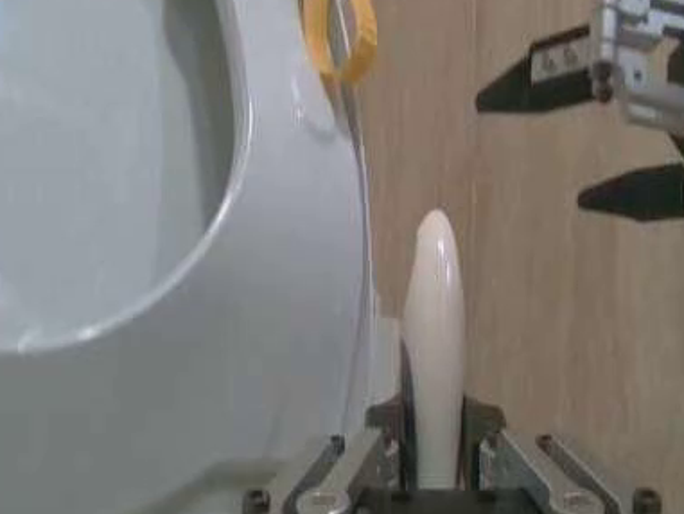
### camera to the toilet brush at (435, 338) distance pls
Approximately 176 millimeters.

### Estimate depth: the spot at (135, 336).
Approximately 262 millimeters.

### camera distance: the spot at (519, 157) less than the spot at (83, 153)? Yes or no?
No.

### How far away from the viewer does the spot at (440, 171) sit?
Approximately 692 millimeters.

### i need the depth for the spot at (17, 306)
Approximately 302 millimeters.

### Distance of the spot at (124, 234) from the lens?
Approximately 344 millimeters.

### What's the camera depth reading for the spot at (9, 166)?
Approximately 313 millimeters.

### Give the 3D distance separating the spot at (124, 234) and the toilet brush at (435, 338).
Approximately 227 millimeters.

